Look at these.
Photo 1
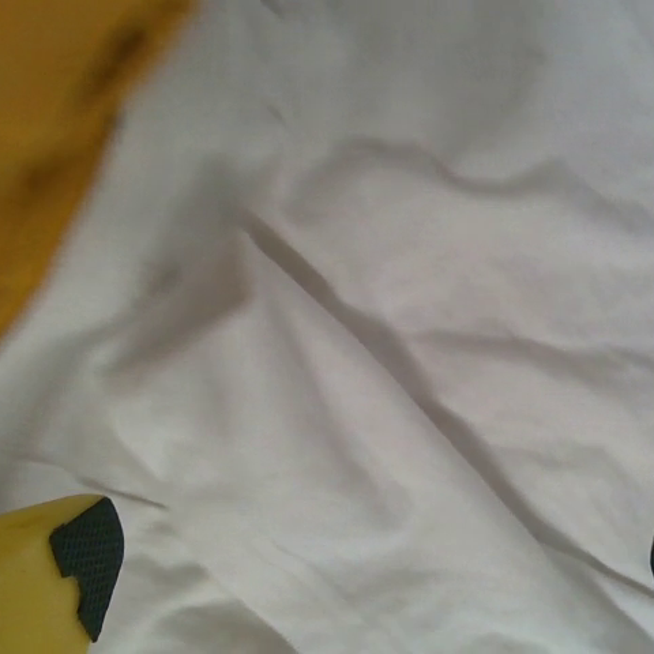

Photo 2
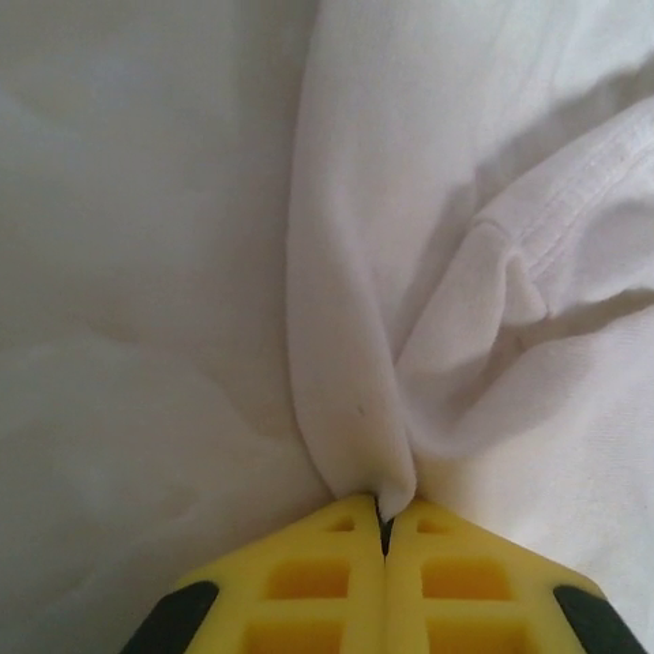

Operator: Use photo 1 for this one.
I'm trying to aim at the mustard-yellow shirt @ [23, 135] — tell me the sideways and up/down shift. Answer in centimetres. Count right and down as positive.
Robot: (-9.4, -5.7)
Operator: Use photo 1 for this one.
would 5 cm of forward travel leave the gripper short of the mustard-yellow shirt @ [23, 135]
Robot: Yes.
